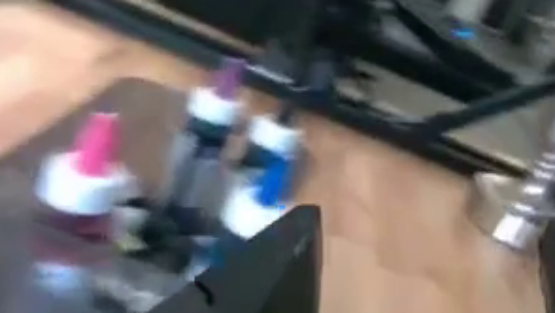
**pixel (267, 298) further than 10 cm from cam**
No.

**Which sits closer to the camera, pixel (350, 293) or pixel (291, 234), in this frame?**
Pixel (291, 234).

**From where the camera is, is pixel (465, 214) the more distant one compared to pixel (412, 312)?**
Yes.

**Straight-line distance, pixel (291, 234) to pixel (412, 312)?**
33.7 cm.

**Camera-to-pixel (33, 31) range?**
56.6 cm.

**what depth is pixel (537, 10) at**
355.5 cm.

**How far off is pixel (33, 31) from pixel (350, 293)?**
36.4 cm.

